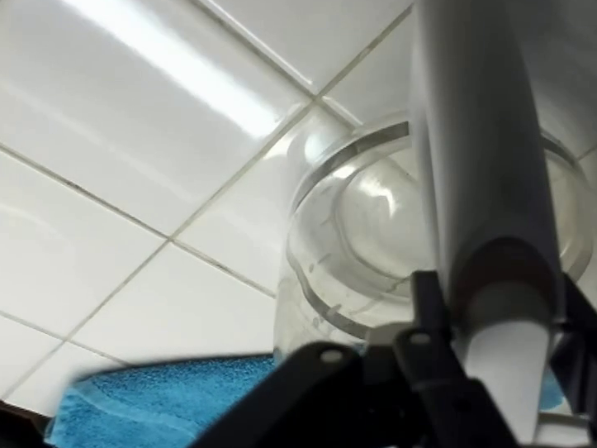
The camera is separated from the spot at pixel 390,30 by 9 inches.
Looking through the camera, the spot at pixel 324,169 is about 11 inches away.
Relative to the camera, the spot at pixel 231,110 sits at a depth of 10 inches.
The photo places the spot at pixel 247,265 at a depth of 13 inches.
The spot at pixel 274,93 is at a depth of 10 inches.
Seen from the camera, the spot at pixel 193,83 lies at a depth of 10 inches.
